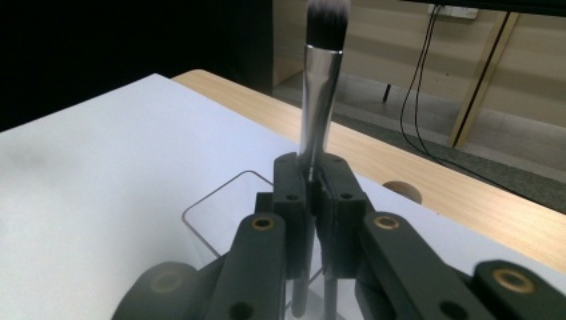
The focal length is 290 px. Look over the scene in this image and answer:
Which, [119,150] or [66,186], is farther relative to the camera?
[119,150]

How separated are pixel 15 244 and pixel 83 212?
0.064 metres

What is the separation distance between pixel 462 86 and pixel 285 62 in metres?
1.127

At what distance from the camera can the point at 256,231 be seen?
6.7 cm

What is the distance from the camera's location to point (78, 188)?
35.9 centimetres

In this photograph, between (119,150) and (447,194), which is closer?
(447,194)

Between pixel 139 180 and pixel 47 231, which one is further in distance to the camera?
pixel 139 180

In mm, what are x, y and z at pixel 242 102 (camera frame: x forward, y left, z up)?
(549, 76, 109)

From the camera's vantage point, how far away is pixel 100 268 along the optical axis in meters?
0.273

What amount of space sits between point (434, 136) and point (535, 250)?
130.3cm

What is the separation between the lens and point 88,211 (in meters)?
0.329

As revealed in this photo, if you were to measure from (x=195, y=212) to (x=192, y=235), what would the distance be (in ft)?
0.061

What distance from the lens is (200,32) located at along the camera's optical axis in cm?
110.7

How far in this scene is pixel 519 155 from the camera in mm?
1317

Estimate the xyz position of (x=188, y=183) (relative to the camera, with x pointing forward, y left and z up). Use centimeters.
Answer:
(35.7, 11.5, -2.9)

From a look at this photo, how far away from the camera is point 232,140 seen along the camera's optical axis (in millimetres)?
420

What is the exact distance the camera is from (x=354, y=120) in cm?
165.4

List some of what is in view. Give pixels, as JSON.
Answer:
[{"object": "makeup brush", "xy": [322, 87]}]
